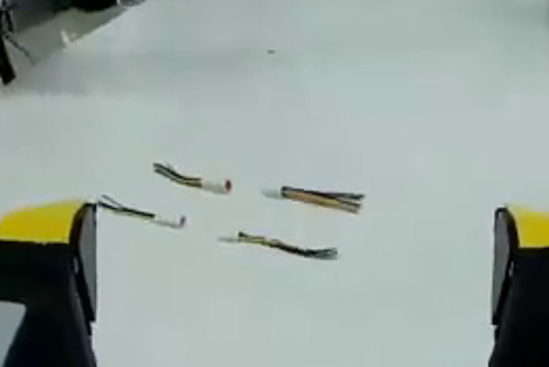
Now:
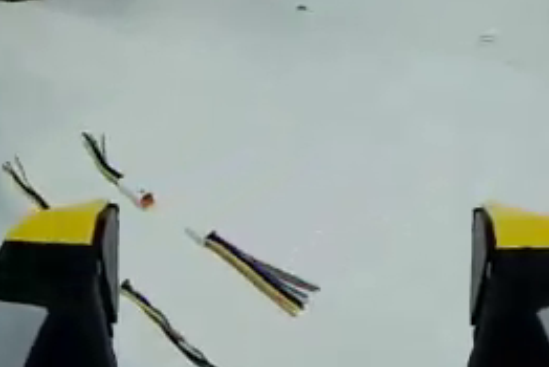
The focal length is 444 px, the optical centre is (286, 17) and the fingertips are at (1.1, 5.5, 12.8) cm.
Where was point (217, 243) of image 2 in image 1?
[289, 191]
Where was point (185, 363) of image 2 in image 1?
[293, 259]
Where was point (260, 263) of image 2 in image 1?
[319, 193]
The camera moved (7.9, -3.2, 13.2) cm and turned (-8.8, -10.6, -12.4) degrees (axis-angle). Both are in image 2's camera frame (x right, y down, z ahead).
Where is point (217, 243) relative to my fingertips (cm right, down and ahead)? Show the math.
Match in image 1: (289, 191)
Lens distortion: large, but it mostly cancels out here
With the camera's turn undone = (289, 191) rotated by (8.8, 10.6, 12.4) degrees = (340, 123)
Parallax in x = 340 - 217 = 123 px
Pixels from centre = 340 - 286 = 54 px
Depth = (focal length × move right - pixels from centre × move ahead) / parallax = (444 × 7.9 - 54 × 13.2) / 123 = (3507.6 - 712.8) / 123 = 2794.8 / 123 = 22.7 cm
Right of the camera ≈ -4.0 cm
Down from the camera ≈ 12.8 cm
Offset = (right, down, depth) - fingertips = (-4.0, 12.8, 22.7) - (1.1, 5.5, 12.8) = (-5.1, 7.3, 9.9) cm
If I closed now, would that point be between the fingertips? no
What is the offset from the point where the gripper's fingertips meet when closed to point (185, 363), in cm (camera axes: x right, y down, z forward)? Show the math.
Match in image 1: (293, 259)
Lens distortion: too large to triangulate
Depth ≈ 15.3 cm
Right of the camera ≈ -4.6 cm
Down from the camera ≈ 15.8 cm
Offset = (right, down, depth) - fingertips = (-4.6, 15.8, 15.3) - (1.1, 5.5, 12.8) = (-5.7, 10.3, 2.5) cm
If I closed now, would that point be between the fingertips? no
